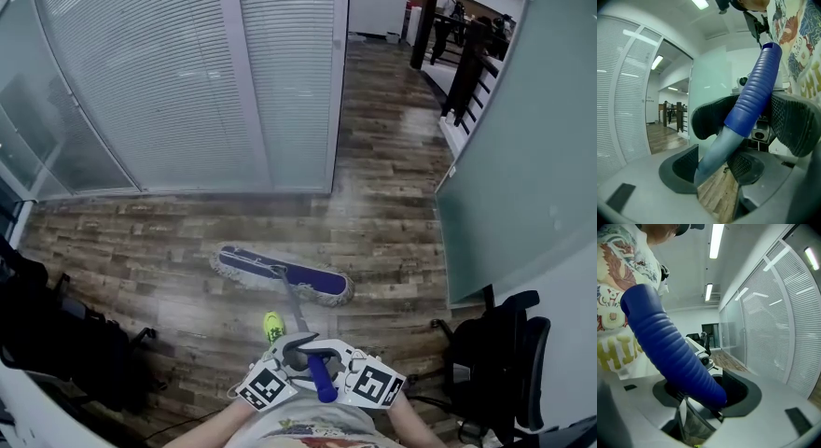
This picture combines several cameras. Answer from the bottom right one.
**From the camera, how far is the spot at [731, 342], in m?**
2.93 metres

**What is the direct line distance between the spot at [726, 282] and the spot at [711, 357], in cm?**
355 centimetres

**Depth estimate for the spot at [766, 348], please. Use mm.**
1075 millimetres

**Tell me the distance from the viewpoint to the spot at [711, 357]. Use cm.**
326 centimetres

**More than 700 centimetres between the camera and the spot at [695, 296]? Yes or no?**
no

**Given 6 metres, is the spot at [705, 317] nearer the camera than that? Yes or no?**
yes

